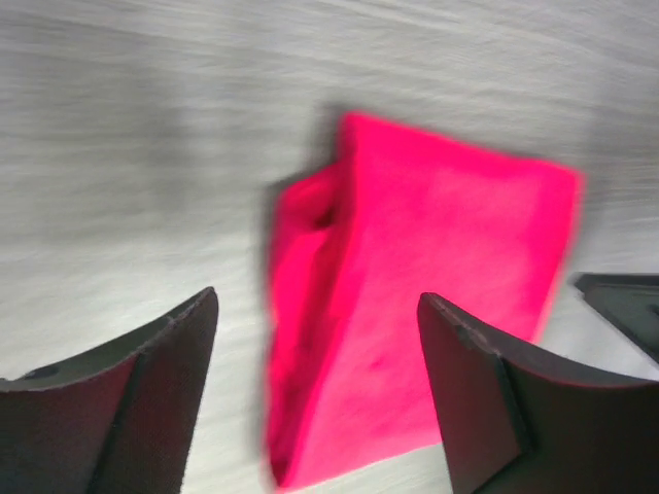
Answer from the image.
The distance separating the cloth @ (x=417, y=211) from the fingertips is 9.2 centimeters.
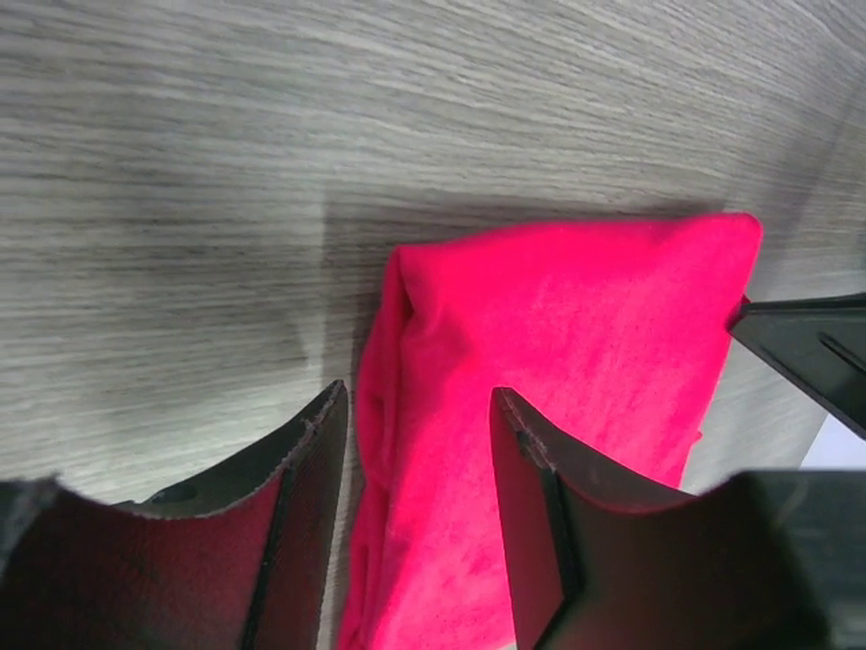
The distance separating the cloth @ (x=600, y=318) from the fingertips is 8.6 centimeters.
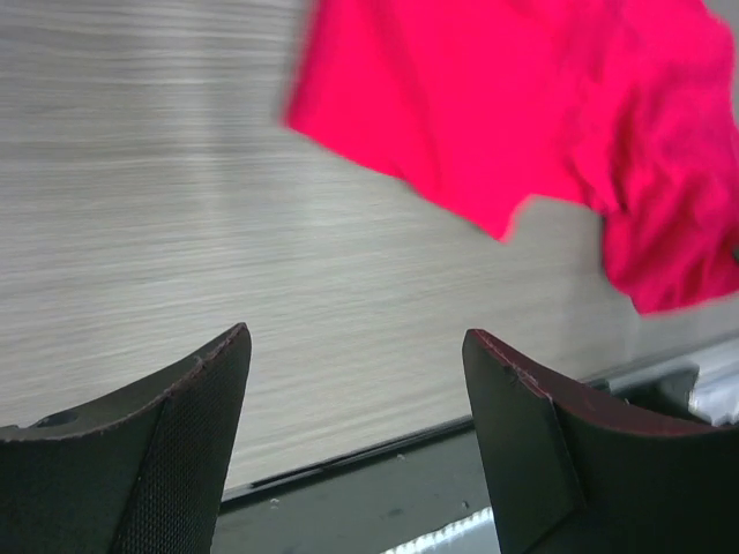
The distance separating the cloth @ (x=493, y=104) from the fingertips is 20.5 centimeters.
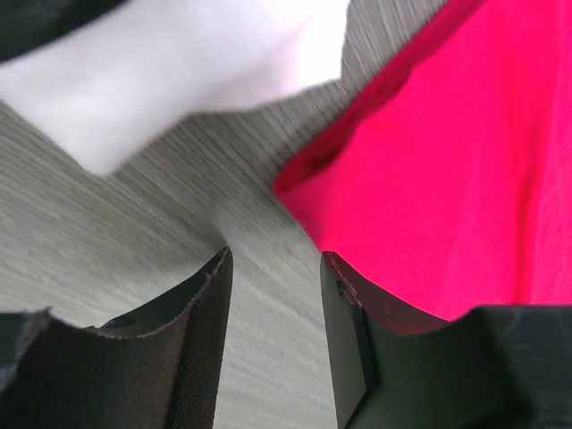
The distance separating the cloth @ (x=435, y=187) from the fingertips is 10.2 centimeters.
